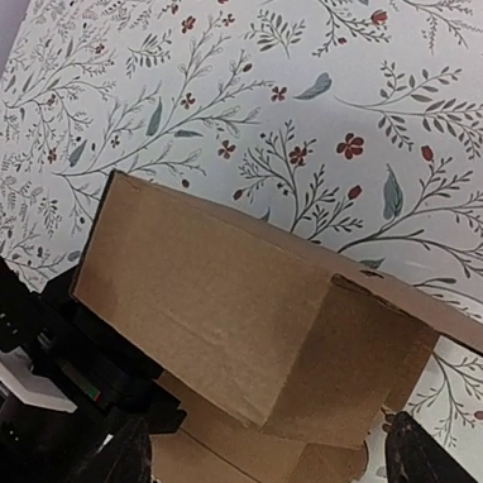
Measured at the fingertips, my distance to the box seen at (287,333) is 0.043 m.
